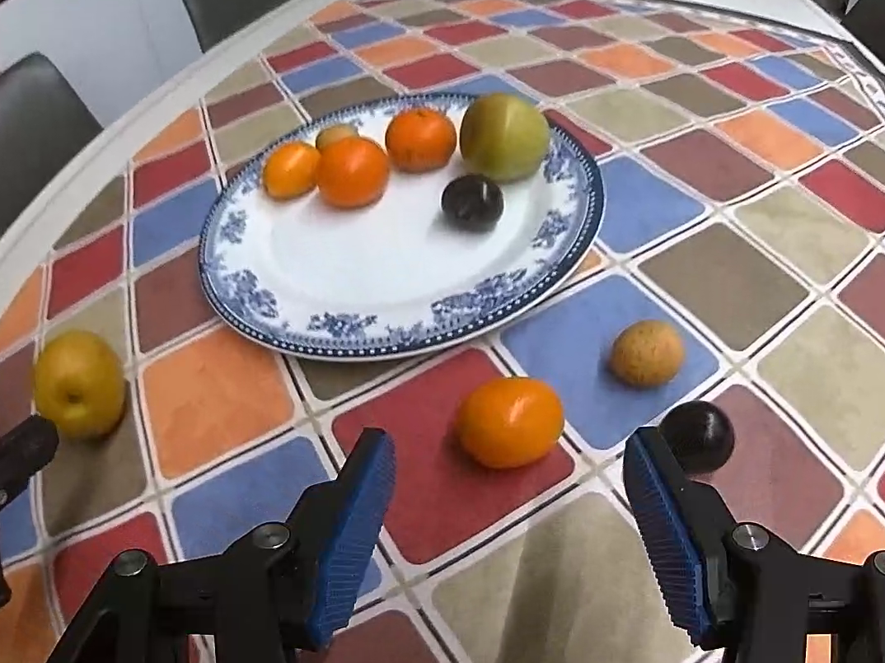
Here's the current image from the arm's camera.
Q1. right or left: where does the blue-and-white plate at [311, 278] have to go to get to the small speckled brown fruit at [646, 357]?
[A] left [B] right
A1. B

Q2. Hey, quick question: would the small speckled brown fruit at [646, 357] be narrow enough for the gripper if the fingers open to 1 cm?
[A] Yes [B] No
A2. B

